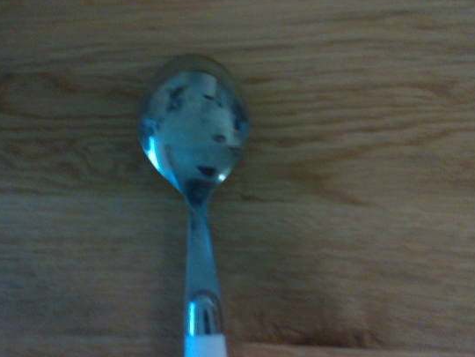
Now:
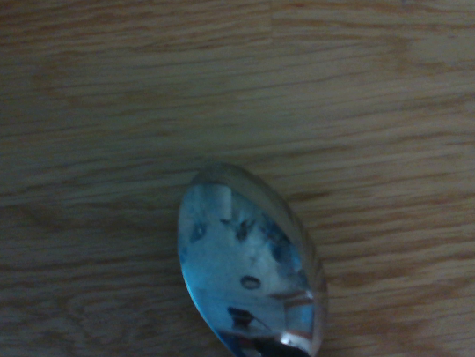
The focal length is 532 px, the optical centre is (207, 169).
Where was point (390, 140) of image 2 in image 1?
[324, 43]
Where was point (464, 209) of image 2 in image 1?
[372, 95]
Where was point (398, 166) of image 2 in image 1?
[328, 62]
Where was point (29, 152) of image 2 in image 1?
[53, 37]
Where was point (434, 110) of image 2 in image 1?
[360, 23]
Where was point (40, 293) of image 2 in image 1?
[57, 135]
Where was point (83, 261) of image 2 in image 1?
[89, 116]
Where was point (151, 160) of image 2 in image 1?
[143, 48]
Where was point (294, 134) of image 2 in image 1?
[252, 35]
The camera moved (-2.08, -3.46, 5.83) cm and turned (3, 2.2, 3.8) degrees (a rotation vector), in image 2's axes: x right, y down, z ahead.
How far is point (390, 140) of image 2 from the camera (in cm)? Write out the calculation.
In image 1: (324, 43)
Lens distortion: small
Without the rotation = (324, 43) rotated by (-3, -2.2, -3.8) degrees = (294, 66)
Shift in x = 294 - 390 = -96 px
Pixels from centre = 294 - 207 = 87 px
Depth = (focal length * move right - pixels from centre * move ahead) / shift = (532 * (-2.08) - 87 * 5.83) / (-96) = (-1106.56 - 507.21) / (-96) = -1613.77 / (-96) = 16.8 cm
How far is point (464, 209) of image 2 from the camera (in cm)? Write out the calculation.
In image 1: (372, 95)
Lens distortion: small
Without the rotation = (372, 95) rotated by (-3, -2.2, -3.8) degrees = (345, 114)
Shift in x = 345 - 464 = -119 px
Pixels from centre = 345 - 207 = 138 px
Depth = (focal length * move right - pixels from centre * move ahead) / shift = (532 * (-2.08) - 138 * 5.83) / (-119) = (-1106.56 - 804.54) / (-119) = -1911.1 / (-119) = 16.1 cm
